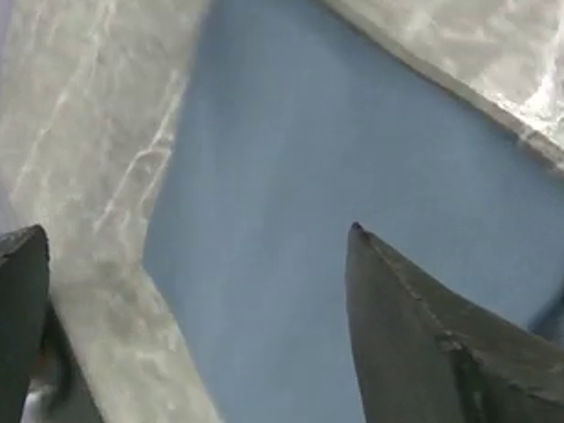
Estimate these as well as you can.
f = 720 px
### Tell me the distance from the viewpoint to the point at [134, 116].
It's roughly 517 millimetres from the lens.

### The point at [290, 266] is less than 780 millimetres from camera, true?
yes

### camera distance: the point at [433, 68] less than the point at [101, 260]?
yes

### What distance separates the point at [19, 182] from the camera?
It's roughly 738 millimetres from the lens.

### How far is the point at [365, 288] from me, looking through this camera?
That's 131 millimetres.

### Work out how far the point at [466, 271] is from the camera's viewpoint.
Depth: 273 millimetres.

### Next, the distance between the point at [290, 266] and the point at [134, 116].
216 millimetres

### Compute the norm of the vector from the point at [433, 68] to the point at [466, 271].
That's roughly 85 millimetres.

